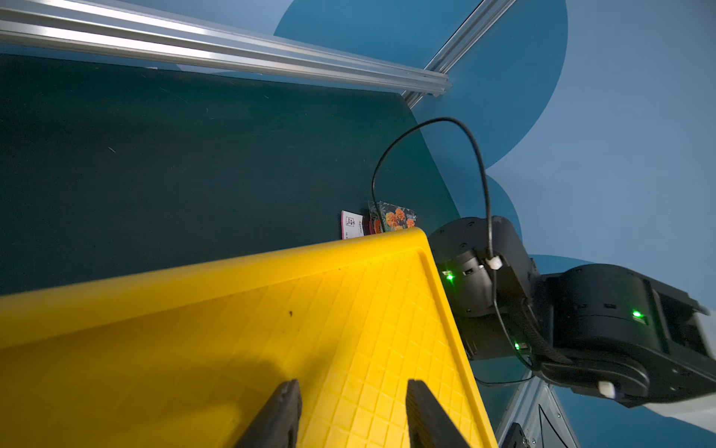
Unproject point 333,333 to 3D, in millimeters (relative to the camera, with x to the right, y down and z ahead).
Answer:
(-8, 41, 113)

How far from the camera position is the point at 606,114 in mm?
437

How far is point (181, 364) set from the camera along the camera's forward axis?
0.268 ft

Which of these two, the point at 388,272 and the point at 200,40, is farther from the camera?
the point at 200,40

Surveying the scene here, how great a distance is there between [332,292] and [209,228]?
9.14 inches

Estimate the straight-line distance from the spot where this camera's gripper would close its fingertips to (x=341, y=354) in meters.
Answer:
0.018

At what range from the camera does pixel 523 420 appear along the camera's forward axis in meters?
0.516

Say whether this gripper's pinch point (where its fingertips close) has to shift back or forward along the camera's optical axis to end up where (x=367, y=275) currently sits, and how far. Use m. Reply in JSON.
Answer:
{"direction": "forward", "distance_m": 0.038}

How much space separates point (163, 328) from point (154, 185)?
254mm

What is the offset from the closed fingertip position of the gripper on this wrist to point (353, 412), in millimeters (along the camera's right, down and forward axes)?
(0, 19, 12)

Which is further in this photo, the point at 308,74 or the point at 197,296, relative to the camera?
the point at 308,74

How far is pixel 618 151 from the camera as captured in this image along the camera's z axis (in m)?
0.439

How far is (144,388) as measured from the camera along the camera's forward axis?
0.075 meters

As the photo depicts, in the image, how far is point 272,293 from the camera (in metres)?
0.103

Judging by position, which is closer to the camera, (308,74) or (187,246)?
(187,246)

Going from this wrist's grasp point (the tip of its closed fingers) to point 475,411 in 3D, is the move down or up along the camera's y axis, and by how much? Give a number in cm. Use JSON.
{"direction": "down", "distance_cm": 4.0}

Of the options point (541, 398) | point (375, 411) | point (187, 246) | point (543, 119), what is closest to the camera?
point (375, 411)

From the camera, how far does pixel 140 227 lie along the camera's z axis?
0.253m

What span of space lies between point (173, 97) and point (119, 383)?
341 millimetres

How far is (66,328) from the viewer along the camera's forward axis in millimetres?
68

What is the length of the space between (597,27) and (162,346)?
68.1cm

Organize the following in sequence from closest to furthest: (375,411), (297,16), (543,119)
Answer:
1. (375,411)
2. (297,16)
3. (543,119)

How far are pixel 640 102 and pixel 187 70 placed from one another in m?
0.689

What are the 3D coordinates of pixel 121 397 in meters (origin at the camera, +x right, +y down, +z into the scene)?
(-0.067, 0.043, 0.072)

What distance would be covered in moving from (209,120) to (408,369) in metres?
0.353

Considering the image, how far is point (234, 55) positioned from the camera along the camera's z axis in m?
0.306

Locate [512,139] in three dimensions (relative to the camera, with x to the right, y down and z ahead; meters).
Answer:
(0.346, -0.197, 0.542)
